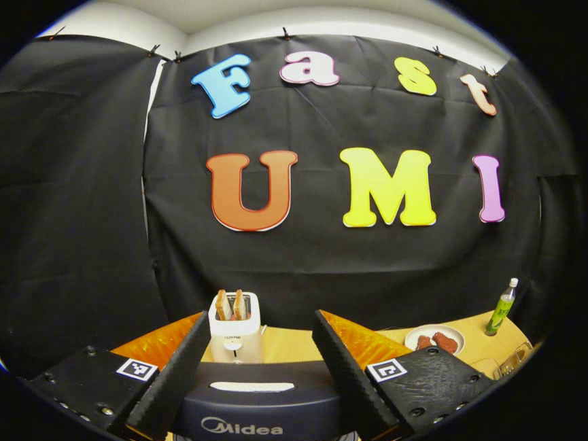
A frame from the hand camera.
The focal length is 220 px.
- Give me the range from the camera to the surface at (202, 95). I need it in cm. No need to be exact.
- Relative to the camera, the surface at (202, 95) sits at a depth of 70 centimeters.
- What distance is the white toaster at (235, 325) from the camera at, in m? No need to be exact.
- The white toaster at (235, 325) lies at roughly 0.40 meters from the camera.
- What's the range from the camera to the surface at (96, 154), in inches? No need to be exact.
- From the viewpoint of this photo, the surface at (96, 154) is 19 inches away.
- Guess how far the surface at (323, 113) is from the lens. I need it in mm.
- The surface at (323, 113) has a depth from the camera of 681 millimeters.
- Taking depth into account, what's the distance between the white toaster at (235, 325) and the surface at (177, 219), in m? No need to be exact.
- The distance separating the white toaster at (235, 325) and the surface at (177, 219) is roughly 0.49 meters.
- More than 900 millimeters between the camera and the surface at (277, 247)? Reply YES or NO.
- NO
